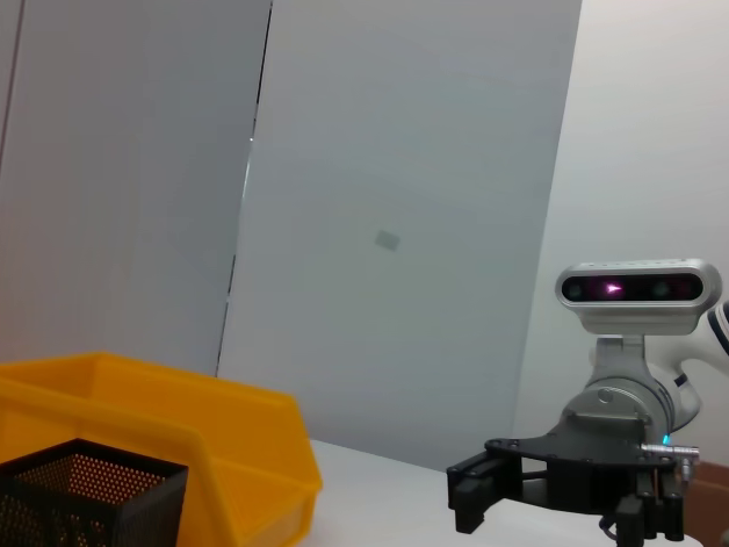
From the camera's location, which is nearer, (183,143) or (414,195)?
(183,143)

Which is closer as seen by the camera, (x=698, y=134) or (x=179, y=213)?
(x=179, y=213)

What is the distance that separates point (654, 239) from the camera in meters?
2.472

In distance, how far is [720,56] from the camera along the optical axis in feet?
7.963

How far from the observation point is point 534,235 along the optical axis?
91.8cm

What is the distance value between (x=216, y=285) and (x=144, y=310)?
0.160m

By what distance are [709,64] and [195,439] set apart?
2517 millimetres

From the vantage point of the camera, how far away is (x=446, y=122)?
926 mm

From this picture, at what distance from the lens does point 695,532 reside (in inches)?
93.04

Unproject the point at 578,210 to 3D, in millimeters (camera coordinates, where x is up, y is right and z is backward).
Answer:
(221, 755, -2513)

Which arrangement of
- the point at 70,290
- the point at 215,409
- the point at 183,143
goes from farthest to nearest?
the point at 183,143 > the point at 70,290 > the point at 215,409

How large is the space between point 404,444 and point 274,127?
1.496 feet

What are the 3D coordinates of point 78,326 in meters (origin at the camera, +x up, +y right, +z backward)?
(-0.050, -0.269, -0.667)

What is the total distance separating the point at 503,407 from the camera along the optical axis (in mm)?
916

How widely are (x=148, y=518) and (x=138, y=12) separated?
1.708 ft

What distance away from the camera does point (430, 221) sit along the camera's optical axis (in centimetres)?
92.8

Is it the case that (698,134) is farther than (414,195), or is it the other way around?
(698,134)

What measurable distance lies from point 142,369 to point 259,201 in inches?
16.57

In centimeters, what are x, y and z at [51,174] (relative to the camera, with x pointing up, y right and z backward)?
(8.4, -26.7, -60.8)

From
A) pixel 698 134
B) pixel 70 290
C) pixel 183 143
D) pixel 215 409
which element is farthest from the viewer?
pixel 698 134

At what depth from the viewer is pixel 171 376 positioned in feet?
1.864

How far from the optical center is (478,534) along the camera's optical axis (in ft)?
2.131

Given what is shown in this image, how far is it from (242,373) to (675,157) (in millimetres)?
2003
